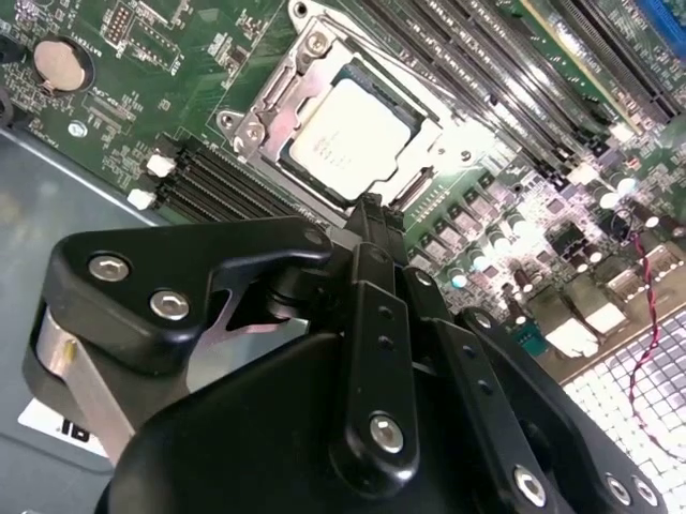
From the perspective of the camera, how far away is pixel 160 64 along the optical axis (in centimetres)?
17.8

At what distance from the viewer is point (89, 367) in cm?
6.8

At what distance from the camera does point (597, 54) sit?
17.0 centimetres

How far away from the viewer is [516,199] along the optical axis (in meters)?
0.207

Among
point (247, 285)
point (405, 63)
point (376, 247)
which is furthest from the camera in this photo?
point (405, 63)

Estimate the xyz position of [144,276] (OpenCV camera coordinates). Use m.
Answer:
(-0.034, 0.004, 0.074)

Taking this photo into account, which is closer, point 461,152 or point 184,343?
point 184,343

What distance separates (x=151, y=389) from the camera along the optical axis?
0.225 ft

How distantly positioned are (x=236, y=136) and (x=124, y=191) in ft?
0.219

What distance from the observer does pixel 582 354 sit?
0.723ft

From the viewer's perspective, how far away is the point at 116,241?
3.05 inches

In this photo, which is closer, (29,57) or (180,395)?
(180,395)

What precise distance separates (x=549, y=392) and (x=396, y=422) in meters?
0.051

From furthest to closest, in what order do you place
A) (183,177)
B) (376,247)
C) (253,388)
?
(183,177), (376,247), (253,388)

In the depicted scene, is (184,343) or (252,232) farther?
(252,232)

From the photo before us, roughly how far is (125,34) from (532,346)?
254 millimetres

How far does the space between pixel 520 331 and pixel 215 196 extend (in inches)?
7.29

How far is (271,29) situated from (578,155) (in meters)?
0.140

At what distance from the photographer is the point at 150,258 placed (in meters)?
0.078

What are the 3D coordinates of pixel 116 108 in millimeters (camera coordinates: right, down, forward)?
(-100, -65, 188)

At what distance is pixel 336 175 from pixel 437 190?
0.050 meters

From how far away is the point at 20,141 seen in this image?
189mm

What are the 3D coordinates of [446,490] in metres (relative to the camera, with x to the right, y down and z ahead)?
(0.016, 0.037, 0.066)
